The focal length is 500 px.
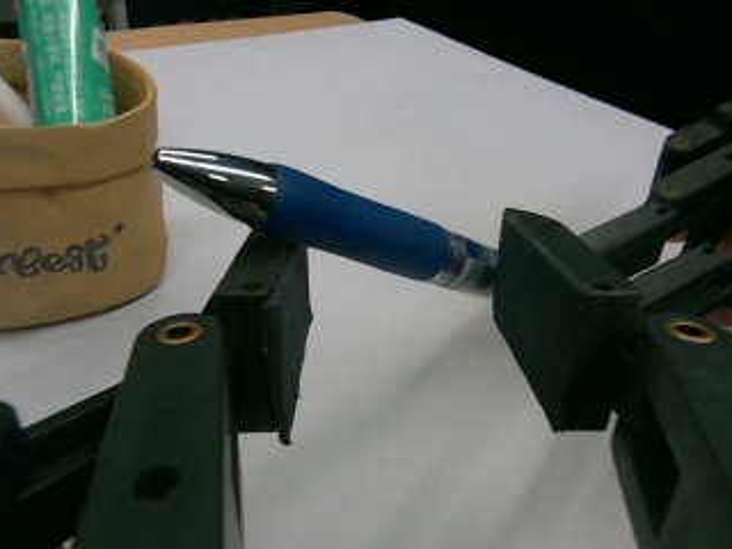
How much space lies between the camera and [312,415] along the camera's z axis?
6.80 inches

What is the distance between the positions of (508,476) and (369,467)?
4.8 centimetres

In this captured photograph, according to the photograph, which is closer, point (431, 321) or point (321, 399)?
point (321, 399)

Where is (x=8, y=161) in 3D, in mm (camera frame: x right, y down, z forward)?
(-98, -31, 136)

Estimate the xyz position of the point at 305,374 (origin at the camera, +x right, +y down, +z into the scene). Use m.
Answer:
(-0.023, 0.037, 0.186)

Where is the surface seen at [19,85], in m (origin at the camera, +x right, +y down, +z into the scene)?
(-0.126, -0.068, 0.179)

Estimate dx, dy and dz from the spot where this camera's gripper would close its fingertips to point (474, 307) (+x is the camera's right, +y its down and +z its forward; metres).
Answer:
(0.040, 0.013, 0.120)

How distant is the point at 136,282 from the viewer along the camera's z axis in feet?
0.615

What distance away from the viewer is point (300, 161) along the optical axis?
303mm

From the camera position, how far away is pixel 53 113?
0.154 m

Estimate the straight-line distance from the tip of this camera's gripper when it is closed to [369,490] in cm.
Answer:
8.0

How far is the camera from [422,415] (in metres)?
0.181

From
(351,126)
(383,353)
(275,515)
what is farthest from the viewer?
(351,126)

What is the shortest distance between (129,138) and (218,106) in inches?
7.86

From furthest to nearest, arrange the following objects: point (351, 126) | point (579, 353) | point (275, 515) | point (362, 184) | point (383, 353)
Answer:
point (351, 126), point (362, 184), point (383, 353), point (275, 515), point (579, 353)

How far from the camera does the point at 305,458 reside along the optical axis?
6.31 inches

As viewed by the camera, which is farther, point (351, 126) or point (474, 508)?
point (351, 126)

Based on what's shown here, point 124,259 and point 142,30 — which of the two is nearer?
point 124,259

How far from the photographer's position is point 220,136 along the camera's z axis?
1.014ft

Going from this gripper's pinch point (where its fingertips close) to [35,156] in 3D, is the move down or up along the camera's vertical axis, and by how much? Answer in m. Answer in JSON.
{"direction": "up", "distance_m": 0.035}

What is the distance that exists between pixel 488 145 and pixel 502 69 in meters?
0.205

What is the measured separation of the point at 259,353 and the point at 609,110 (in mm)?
520

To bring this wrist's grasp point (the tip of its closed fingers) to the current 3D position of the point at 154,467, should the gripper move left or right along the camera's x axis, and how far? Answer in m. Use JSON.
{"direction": "left", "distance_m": 0.030}

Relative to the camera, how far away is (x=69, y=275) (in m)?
0.165

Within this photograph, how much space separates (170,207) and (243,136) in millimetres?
89

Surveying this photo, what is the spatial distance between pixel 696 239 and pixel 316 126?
9.61 inches

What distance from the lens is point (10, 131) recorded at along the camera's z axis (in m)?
0.133
